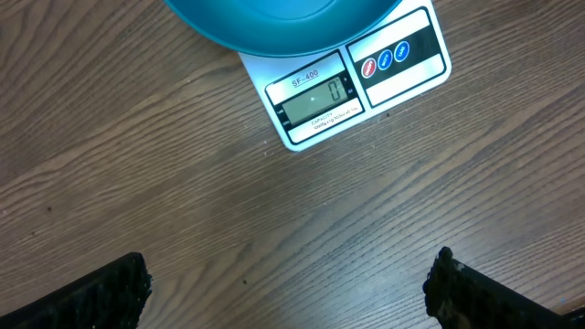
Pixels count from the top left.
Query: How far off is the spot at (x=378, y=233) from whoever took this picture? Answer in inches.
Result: ~11.2 in
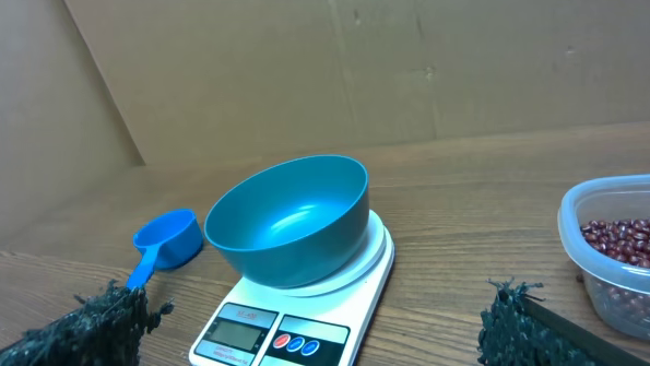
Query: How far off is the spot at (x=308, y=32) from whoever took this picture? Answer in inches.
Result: ~24.5 in
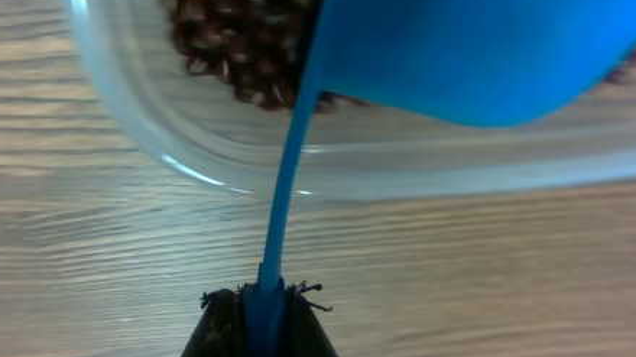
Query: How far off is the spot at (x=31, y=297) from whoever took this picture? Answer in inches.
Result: ~8.4 in
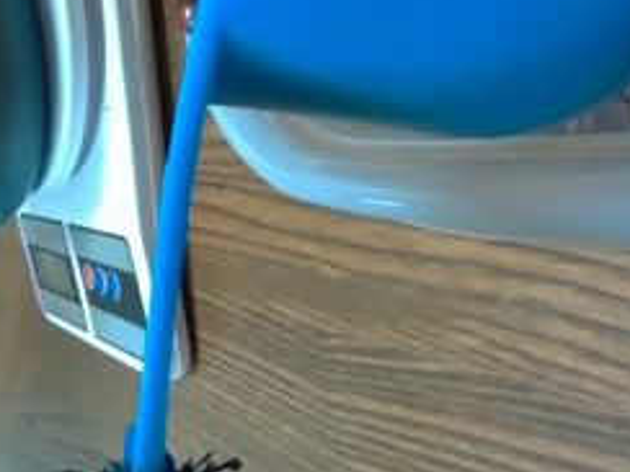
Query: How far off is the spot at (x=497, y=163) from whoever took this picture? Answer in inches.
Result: ~4.3 in
